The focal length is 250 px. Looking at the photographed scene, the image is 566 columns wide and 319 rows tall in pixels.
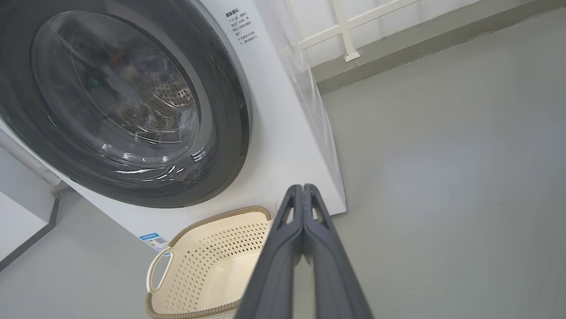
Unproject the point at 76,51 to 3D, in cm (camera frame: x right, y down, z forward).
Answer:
(-34.8, -18.2, 40.8)

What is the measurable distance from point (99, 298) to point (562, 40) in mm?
1718

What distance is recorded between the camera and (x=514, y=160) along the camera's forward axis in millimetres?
500

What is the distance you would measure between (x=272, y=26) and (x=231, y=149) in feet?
0.69

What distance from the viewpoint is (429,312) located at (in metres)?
0.38

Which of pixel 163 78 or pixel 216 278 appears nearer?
pixel 163 78

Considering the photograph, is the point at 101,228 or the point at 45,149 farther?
the point at 101,228

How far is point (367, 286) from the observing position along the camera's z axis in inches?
17.94

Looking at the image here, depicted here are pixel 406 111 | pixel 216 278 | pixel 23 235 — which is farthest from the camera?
pixel 23 235

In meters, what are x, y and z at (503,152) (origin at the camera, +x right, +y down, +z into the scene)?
(0.507, -0.015, 0.529)

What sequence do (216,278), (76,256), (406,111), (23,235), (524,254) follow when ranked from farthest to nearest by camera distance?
(23,235), (76,256), (406,111), (216,278), (524,254)

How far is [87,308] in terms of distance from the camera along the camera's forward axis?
0.75m

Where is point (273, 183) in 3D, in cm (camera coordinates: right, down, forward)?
(-2.0, 5.2, 53.4)

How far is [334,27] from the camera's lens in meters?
1.07

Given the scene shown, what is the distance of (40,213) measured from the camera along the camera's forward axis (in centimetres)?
139.9

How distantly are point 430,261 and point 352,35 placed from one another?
1.07m

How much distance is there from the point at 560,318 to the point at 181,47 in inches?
25.45

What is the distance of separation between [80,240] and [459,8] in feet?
6.79

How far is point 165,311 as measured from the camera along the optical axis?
1.665ft

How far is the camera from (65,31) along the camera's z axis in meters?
0.38

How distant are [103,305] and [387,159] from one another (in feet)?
3.04

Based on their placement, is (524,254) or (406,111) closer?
(524,254)

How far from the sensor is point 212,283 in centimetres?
62.7
